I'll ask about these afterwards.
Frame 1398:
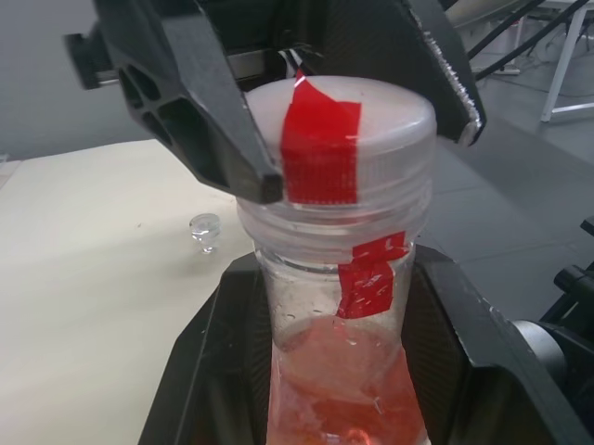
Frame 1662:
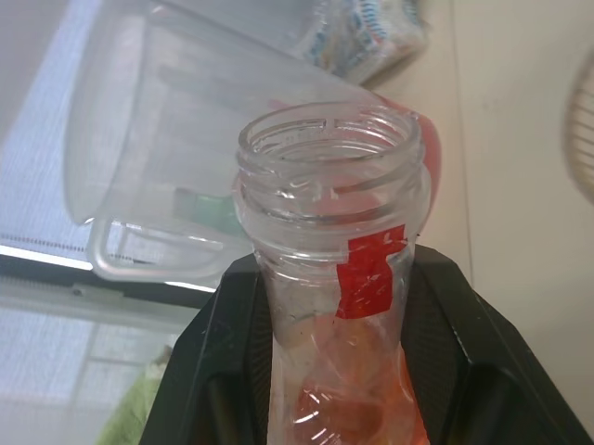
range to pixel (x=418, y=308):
0.075 metres
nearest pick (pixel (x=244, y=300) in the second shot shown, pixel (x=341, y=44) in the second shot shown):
pixel (x=244, y=300) in the second shot shown
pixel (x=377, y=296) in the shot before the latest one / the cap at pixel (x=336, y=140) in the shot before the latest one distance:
0.030 metres
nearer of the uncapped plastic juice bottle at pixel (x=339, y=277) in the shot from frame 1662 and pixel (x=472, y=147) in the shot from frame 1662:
the uncapped plastic juice bottle at pixel (x=339, y=277) in the shot from frame 1662
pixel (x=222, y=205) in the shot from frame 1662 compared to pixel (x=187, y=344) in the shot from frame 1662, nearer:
pixel (x=187, y=344) in the shot from frame 1662
